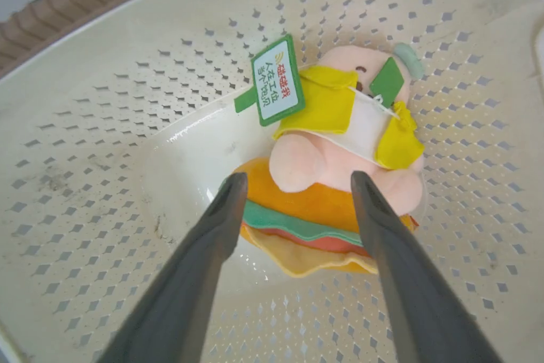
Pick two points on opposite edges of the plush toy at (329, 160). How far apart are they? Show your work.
Real size ≈ 14.7 cm
Edge pixels: (328, 52), (331, 267)
Size in the image = √((331 - 328)² + (267 - 52)²) = 215 px
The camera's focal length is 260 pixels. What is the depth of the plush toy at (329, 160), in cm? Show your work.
Distance = focal length × real size / size in the image = 260 × 14.7 / 215 = 17.8 cm
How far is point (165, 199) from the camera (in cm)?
26.0
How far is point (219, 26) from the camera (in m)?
0.129
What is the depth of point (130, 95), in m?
0.155
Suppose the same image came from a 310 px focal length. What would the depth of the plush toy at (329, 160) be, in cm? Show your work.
Distance = focal length × real size / size in the image = 310 × 14.7 / 215 = 21.2 cm
